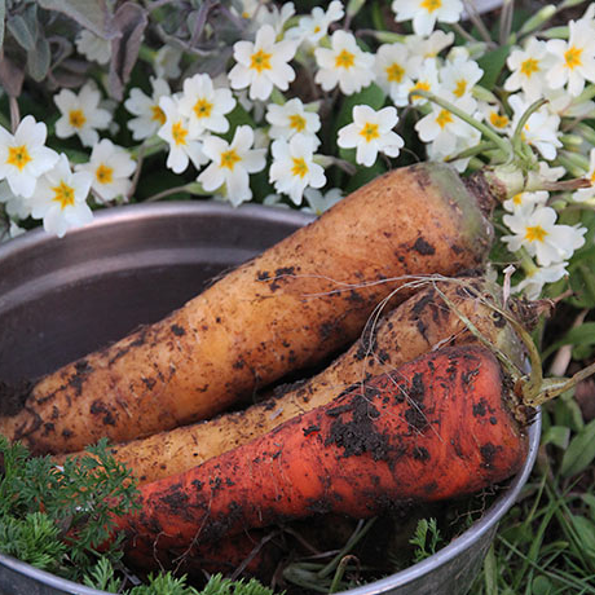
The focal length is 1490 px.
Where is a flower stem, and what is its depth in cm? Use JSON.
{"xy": [466, 119], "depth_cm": 54.8}
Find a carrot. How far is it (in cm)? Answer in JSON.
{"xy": [263, 314], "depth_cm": 56.3}
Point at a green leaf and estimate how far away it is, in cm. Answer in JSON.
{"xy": [586, 444], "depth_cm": 61.9}
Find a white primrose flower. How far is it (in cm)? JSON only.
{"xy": [18, 155], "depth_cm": 56.6}
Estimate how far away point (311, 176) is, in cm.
58.5
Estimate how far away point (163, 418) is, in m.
0.582
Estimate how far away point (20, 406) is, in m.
0.581
